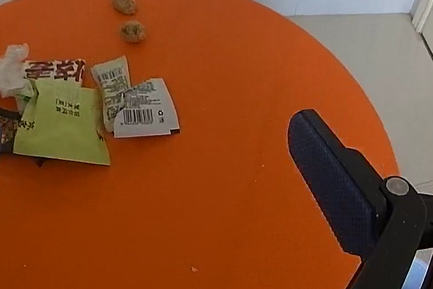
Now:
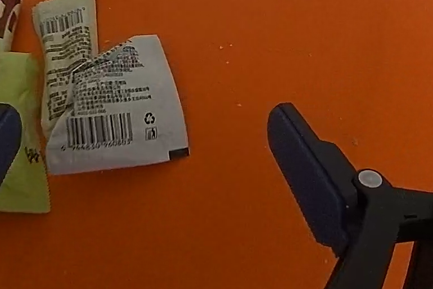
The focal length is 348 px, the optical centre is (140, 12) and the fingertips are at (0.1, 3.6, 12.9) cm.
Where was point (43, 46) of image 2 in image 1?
[101, 86]
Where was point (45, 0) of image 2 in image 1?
[98, 64]
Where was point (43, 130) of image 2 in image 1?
[105, 125]
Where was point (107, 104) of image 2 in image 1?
[141, 104]
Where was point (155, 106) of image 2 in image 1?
[163, 108]
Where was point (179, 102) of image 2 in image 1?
[174, 109]
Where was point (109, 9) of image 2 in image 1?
[136, 68]
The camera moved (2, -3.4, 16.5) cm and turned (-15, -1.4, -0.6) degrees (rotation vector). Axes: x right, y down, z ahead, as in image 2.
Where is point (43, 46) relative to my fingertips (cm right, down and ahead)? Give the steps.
In image 1: (101, 86)
Lens distortion: small
Without the rotation = (101, 86) rotated by (15, 1.4, 0.6) degrees = (110, -7)
Disparity in x = 110 − 43 = 67 px
Pixels from centre = 110 − 140 = -30 px
Depth = (focal length × move right − pixels from centre × move ahead) ÷ disparity = (348 × 2 − (-30) × 16.5) ÷ 67 = (696 − (-495)) ÷ 67 = 1191 ÷ 67 = 17.8 cm
Right of the camera ≈ -5.1 cm
Down from the camera ≈ 1.8 cm
Offset = (right, down, depth) − fingertips = (-5.1, 1.8, 17.8) − (0.1, 3.6, 12.9) = (-5.2, -1.8, 4.9) cm
Between the fingers? no
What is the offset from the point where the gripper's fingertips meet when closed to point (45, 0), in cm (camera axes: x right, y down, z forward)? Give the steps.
In image 1: (98, 64)
Lens distortion: small
Without the rotation = (98, 64) rotated by (15, 1.4, 0.6) degrees = (107, -28)
Disparity in x = 107 − 45 = 62 px
Pixels from centre = 107 − 140 = -33 px
Depth = (focal length × move right − pixels from centre × move ahead) ÷ disparity = (348 × 2 − (-33) × 16.5) ÷ 62 = (696 − (-544.5)) ÷ 62 = 1240.5 ÷ 62 = 20.0 cm
Right of the camera = (x − centre x) × depth ÷ focal length = (45 − 140) × 20.0 ÷ 348 = -5.5 cm
Down from the camera = (y − centre y) × depth ÷ focal length = (0 − 12) × 20.0 ÷ 348 = -0.7 cm
Offset = (right, down, depth) − fingertips = (-5.5, -0.7, 20.0) − (0.1, 3.6, 12.9) = (-5.6, -4.3, 7.1) cm
Between the fingers? no
